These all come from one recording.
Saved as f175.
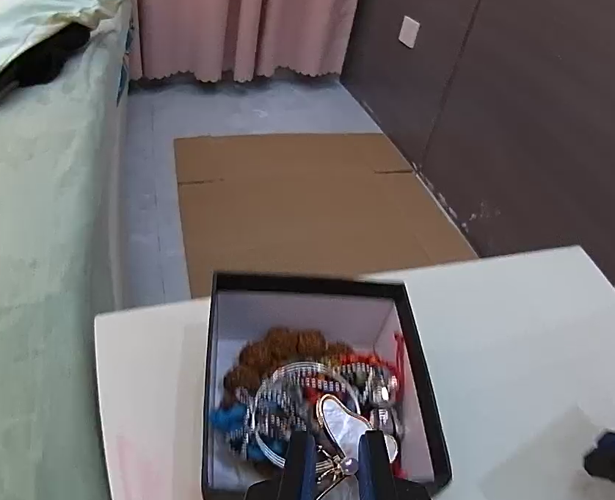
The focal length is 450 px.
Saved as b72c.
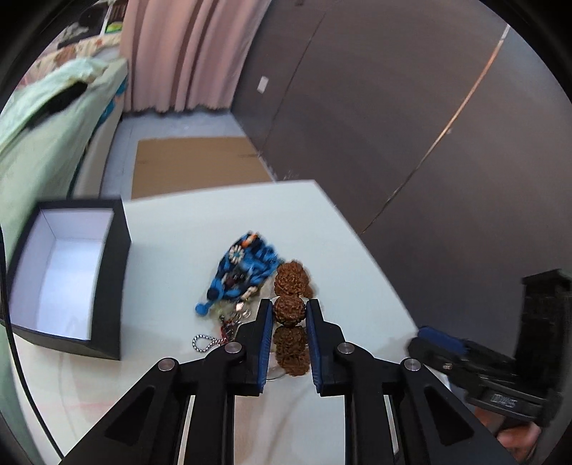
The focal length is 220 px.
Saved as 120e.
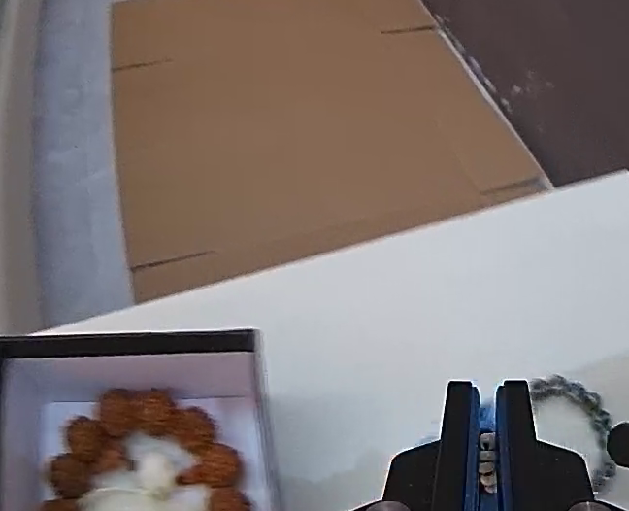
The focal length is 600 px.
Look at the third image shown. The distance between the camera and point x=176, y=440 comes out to 22.8 centimetres.
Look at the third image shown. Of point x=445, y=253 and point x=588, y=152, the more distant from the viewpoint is point x=588, y=152.
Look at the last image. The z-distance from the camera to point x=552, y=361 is 27.0 centimetres.
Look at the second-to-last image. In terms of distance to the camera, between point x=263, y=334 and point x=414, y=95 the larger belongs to point x=414, y=95.
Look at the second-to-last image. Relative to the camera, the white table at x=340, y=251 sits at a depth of 26.6 centimetres.
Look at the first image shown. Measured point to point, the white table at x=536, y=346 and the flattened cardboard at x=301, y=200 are 87.7 centimetres apart.
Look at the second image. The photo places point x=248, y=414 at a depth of 13.0 centimetres.
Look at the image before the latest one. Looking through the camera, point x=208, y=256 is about 20.1 centimetres away.
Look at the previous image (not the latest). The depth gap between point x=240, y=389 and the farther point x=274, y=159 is 98.6 centimetres.
